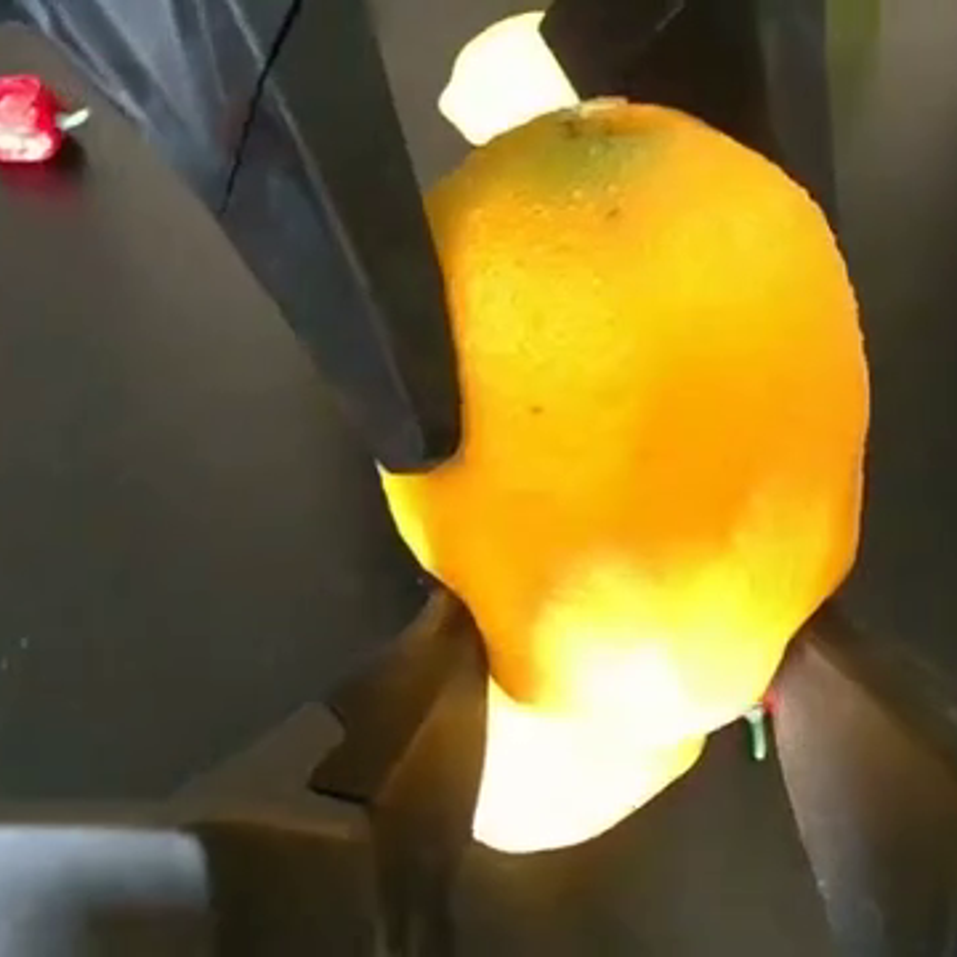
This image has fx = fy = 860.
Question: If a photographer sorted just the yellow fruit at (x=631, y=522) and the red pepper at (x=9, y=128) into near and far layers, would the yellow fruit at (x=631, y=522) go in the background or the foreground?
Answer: the foreground

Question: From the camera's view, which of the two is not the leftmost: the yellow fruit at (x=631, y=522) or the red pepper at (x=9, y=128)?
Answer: the yellow fruit

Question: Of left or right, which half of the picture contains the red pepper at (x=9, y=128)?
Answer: left

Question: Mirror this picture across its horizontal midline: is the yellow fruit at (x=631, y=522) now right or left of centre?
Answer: right

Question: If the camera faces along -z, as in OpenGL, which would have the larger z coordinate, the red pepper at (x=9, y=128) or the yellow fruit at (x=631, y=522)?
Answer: the yellow fruit

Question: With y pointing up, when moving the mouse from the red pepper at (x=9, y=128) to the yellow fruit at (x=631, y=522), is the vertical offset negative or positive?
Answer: negative

